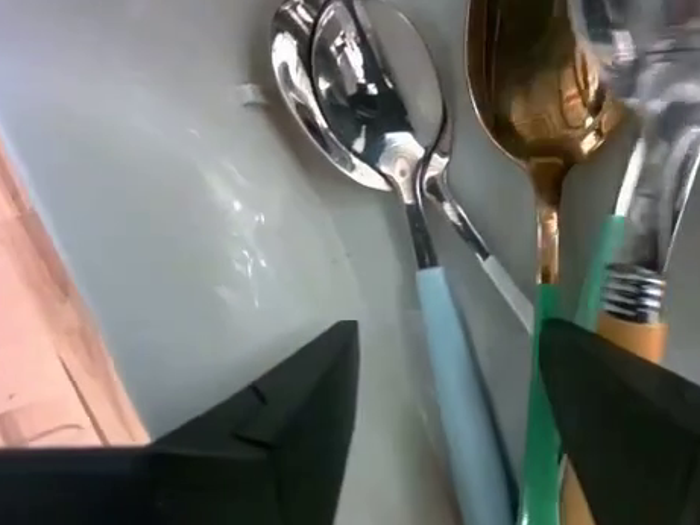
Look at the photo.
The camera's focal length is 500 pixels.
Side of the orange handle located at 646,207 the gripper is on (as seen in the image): left
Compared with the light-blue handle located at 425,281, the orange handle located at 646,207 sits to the right in the photo.
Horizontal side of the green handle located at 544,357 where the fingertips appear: left
